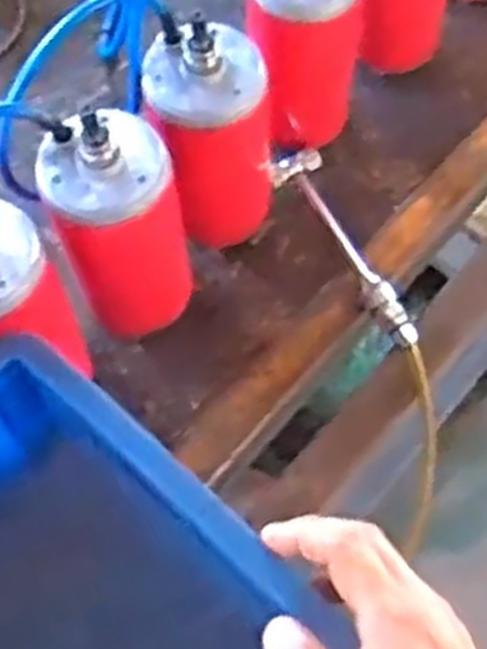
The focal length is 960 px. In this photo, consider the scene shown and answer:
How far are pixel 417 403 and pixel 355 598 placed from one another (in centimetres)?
23.9

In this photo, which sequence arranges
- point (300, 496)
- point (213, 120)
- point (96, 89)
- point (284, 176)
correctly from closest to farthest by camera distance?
point (213, 120) → point (300, 496) → point (284, 176) → point (96, 89)

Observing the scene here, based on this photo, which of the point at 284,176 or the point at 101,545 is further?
the point at 284,176

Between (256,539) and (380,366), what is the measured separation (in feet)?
0.689

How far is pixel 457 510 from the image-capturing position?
145.1 cm

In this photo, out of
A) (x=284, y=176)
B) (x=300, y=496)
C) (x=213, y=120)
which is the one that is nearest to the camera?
(x=213, y=120)

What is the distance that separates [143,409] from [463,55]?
38.4 cm

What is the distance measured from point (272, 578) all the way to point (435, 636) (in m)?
0.090

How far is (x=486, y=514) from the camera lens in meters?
1.455

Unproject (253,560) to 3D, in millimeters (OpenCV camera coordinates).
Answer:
(5, 114, 486)

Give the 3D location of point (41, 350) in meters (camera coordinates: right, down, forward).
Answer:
(-0.107, 0.013, 0.528)

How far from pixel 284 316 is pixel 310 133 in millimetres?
143

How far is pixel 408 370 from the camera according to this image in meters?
0.657

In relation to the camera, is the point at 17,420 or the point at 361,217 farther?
the point at 361,217

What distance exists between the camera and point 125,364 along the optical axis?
0.680 meters

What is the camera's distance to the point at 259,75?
0.572 meters

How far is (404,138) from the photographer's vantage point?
2.448 ft

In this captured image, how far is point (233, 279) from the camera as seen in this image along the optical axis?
699 millimetres

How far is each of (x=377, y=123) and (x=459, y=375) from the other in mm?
700

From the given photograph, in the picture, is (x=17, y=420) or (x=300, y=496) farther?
(x=300, y=496)

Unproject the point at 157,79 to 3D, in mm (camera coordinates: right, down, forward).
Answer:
(-52, -147, 573)

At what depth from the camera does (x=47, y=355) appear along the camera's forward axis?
0.527 meters

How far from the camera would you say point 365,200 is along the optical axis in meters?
0.714
